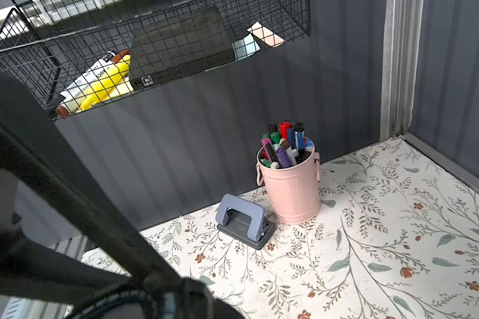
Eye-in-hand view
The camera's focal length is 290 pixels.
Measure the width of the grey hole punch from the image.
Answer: approximately 69 mm
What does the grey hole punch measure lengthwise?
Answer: approximately 111 mm
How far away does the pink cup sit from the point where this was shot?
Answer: approximately 452 mm
